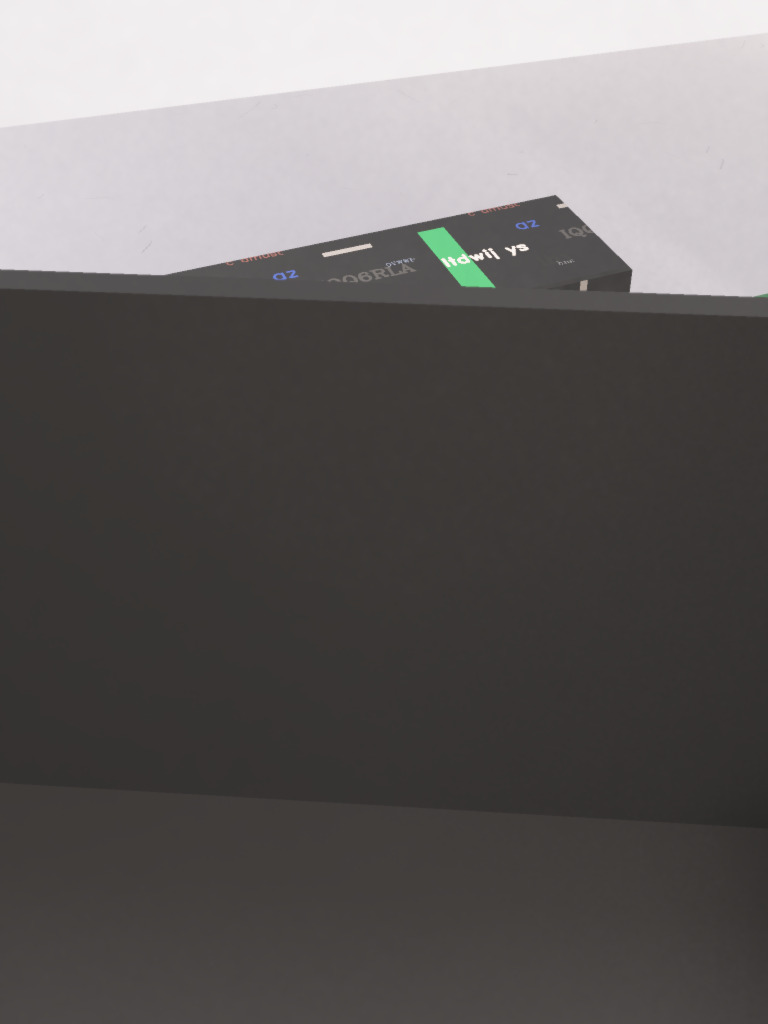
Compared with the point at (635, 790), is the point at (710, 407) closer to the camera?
Yes.
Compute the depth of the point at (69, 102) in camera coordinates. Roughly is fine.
2118 mm.
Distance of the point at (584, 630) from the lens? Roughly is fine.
242 mm.
